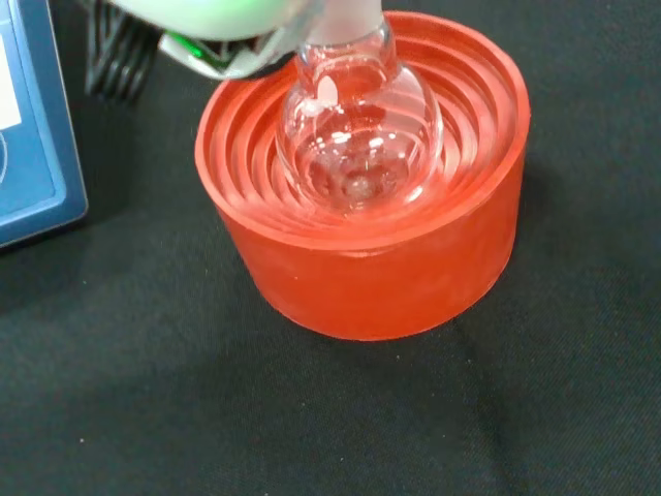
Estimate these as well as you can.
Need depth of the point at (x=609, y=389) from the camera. 17.2cm
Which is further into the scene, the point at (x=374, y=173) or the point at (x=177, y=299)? the point at (x=177, y=299)
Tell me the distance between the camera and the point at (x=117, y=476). 18.1cm
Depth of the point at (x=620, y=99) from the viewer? 23.2cm
